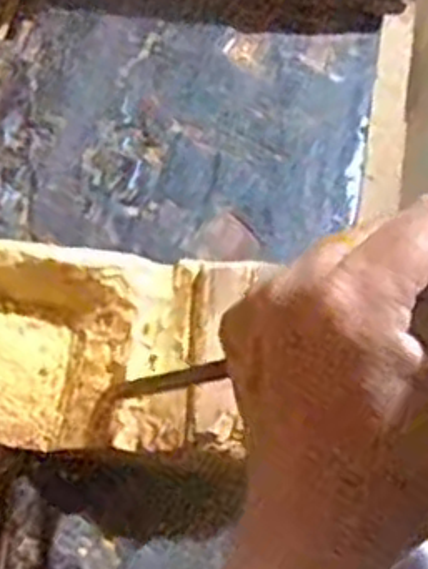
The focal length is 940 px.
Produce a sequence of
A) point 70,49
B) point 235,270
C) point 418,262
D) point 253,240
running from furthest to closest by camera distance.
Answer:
point 70,49 → point 253,240 → point 235,270 → point 418,262

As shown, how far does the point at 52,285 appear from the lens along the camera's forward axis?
0.431 m

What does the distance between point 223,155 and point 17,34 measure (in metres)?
0.145

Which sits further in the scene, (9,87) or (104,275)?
(9,87)

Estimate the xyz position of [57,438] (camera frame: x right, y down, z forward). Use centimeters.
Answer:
(-6.7, 6.5, 40.6)

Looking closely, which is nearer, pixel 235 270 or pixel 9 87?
pixel 235 270

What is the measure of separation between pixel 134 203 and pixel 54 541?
168 millimetres

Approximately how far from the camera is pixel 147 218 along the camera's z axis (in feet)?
1.565

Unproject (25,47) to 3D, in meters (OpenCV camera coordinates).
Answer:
(-0.107, -0.135, 0.521)

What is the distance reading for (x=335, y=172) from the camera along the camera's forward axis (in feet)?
1.631

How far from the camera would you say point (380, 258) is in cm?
26.6

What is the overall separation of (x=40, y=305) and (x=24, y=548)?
0.344ft

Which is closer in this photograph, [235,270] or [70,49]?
[235,270]

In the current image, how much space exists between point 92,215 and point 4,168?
0.054 m

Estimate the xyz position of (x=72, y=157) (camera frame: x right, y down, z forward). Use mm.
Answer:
(-75, -67, 490)

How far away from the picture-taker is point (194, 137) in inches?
19.73

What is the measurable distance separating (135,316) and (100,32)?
0.199 meters

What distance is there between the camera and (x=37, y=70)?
51.3cm

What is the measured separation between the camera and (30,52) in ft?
1.701

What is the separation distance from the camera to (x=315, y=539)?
0.281m

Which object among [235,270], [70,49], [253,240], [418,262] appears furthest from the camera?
[70,49]

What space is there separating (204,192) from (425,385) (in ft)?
0.789

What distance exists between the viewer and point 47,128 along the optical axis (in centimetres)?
49.6
